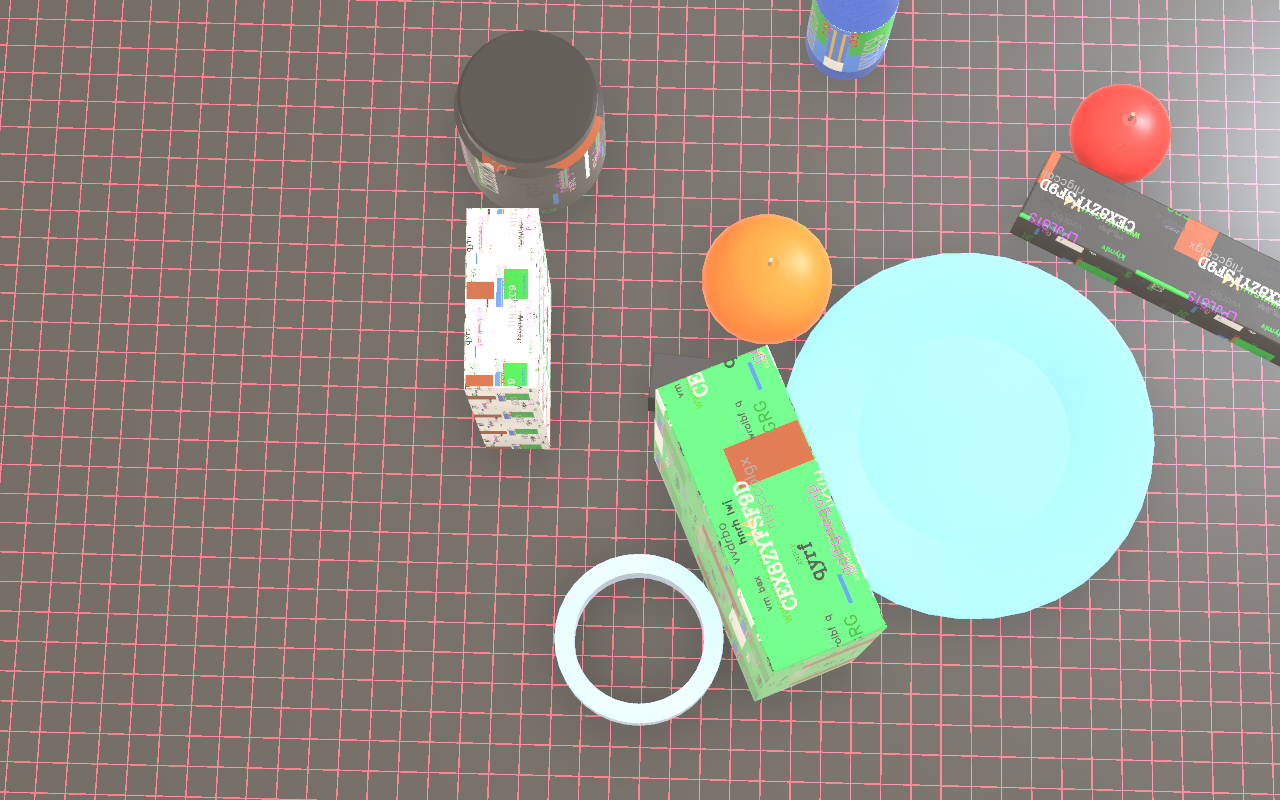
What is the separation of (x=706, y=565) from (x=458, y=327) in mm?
222

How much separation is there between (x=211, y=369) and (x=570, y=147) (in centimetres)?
26.4

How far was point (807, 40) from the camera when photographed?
1.434 metres

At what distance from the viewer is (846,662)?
1.353 meters

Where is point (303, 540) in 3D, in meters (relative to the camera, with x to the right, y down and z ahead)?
(-0.200, 0.084, 1.386)

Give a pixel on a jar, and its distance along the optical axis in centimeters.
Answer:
(531, 121), 133.1 centimeters

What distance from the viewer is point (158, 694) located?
136.9cm

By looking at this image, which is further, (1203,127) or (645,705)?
(1203,127)

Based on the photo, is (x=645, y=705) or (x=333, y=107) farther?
(x=333, y=107)

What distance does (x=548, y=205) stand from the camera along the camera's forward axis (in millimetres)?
1404

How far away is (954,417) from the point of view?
139.6 centimetres

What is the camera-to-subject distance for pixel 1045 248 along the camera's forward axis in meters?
1.417

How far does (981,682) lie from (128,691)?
1.647ft

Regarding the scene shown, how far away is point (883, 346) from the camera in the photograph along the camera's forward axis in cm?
140.1

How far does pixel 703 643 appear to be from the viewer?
53.81 inches

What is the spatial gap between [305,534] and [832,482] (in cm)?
31.5

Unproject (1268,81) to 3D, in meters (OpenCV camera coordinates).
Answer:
(0.389, -0.197, 1.442)
